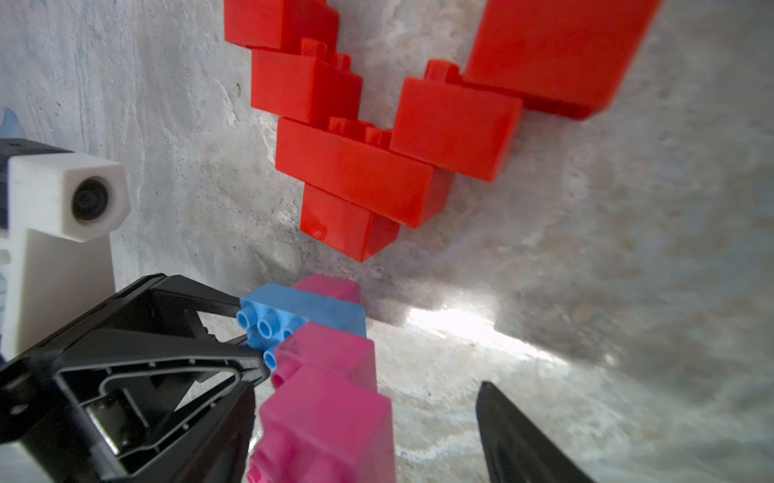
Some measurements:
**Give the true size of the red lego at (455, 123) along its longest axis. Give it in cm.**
The longest measurement of the red lego at (455, 123) is around 3.2 centimeters.

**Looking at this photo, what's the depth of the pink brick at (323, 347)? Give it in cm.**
From the lens, the pink brick at (323, 347) is about 9.9 centimeters away.

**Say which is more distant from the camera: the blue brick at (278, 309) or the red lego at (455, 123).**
Comparing how far the blue brick at (278, 309) and the red lego at (455, 123) are from the camera, the farther is the blue brick.

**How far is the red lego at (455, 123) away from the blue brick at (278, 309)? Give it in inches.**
The real-world distance between the red lego at (455, 123) and the blue brick at (278, 309) is approximately 4.0 inches.

